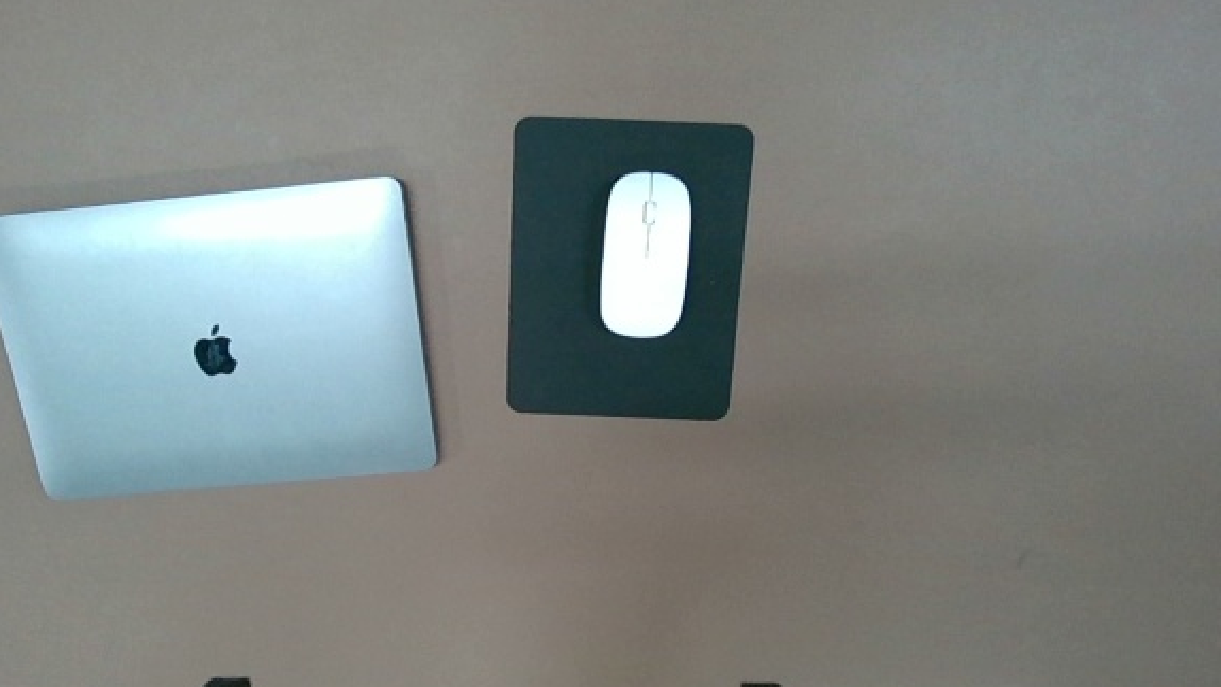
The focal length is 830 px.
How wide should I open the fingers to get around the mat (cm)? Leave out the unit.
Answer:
16.3
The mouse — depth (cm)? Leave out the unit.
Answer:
56.1
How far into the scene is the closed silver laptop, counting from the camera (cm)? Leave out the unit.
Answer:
59.6
